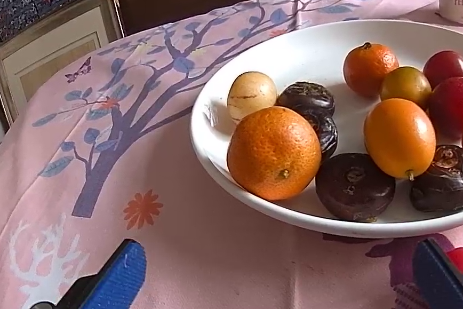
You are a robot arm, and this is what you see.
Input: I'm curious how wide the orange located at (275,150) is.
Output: 4 cm
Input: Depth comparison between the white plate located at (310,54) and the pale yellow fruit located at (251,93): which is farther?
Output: the white plate
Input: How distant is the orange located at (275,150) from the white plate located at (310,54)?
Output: 19 cm
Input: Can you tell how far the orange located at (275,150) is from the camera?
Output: 15 cm
